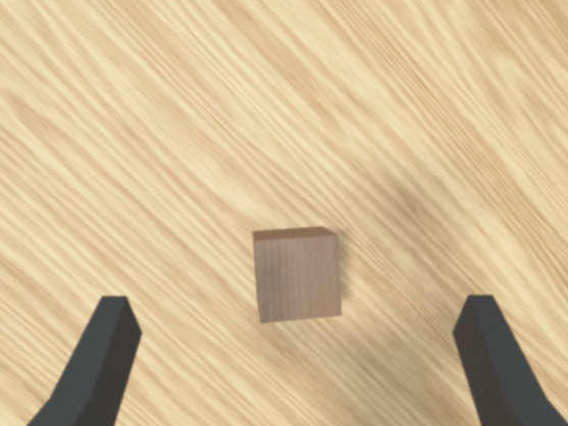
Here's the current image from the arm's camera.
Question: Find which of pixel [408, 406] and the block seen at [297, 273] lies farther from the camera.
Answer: pixel [408, 406]

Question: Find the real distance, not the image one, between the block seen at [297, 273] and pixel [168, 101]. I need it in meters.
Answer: about 0.119 m

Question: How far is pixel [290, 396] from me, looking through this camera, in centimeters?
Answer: about 26.3 cm

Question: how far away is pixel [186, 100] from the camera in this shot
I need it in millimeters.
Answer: about 243 mm

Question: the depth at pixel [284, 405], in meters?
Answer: about 0.263 m

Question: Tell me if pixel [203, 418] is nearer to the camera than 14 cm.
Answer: no

